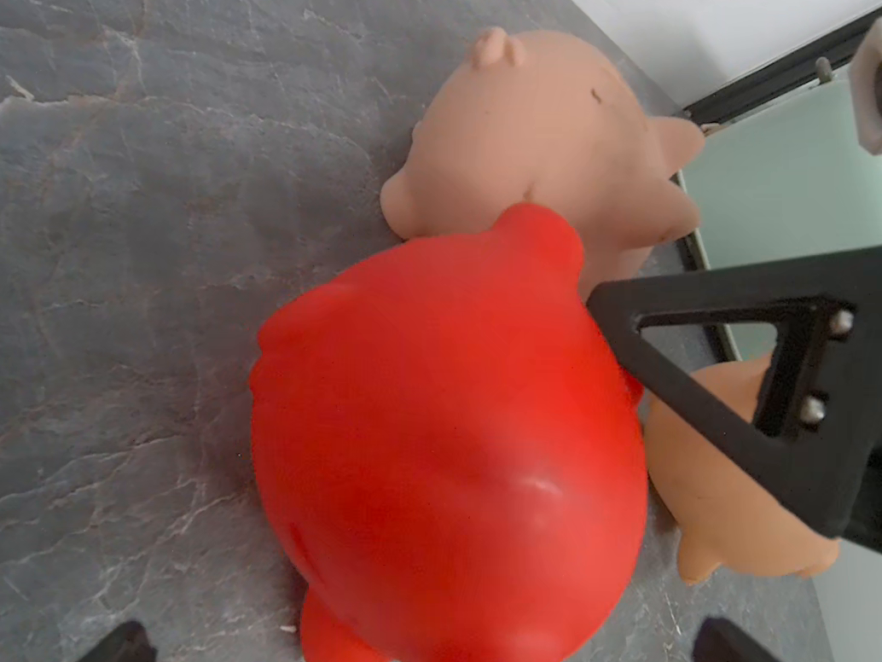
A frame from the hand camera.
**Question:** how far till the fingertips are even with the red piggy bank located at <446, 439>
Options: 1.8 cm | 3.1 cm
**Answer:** 3.1 cm

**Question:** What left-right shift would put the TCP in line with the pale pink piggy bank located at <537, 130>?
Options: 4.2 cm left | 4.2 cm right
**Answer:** 4.2 cm right

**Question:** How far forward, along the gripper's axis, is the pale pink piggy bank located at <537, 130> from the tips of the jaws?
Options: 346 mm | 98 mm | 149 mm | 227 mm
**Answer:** 149 mm

